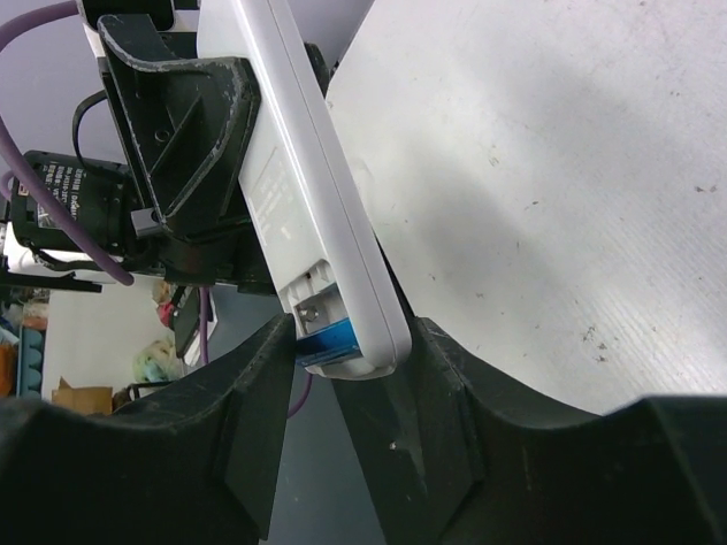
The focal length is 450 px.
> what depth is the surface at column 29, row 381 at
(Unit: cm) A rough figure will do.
219
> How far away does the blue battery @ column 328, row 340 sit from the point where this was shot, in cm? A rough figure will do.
13
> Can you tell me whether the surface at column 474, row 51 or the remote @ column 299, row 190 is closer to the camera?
remote @ column 299, row 190
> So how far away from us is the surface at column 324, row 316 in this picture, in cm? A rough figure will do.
14
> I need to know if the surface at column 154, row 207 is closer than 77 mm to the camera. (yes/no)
No.
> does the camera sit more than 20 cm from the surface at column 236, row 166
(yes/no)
No.
